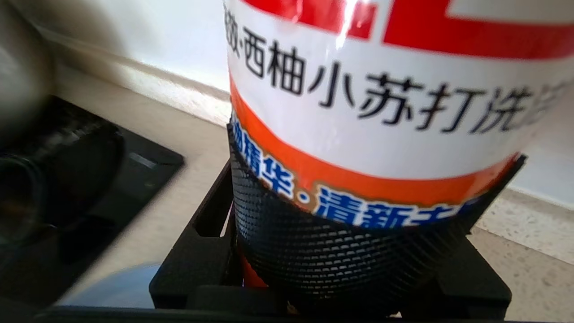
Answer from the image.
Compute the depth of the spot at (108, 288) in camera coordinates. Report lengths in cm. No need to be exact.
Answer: Roughly 20 cm.
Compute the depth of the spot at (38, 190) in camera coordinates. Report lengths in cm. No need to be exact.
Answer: Roughly 29 cm.
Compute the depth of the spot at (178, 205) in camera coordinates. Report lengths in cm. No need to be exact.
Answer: Roughly 27 cm.
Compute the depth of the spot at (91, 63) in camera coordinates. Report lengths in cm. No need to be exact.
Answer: Roughly 37 cm.
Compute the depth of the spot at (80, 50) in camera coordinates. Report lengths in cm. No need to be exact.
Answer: Roughly 37 cm.
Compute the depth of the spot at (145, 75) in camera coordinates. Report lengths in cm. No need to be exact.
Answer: Roughly 33 cm.
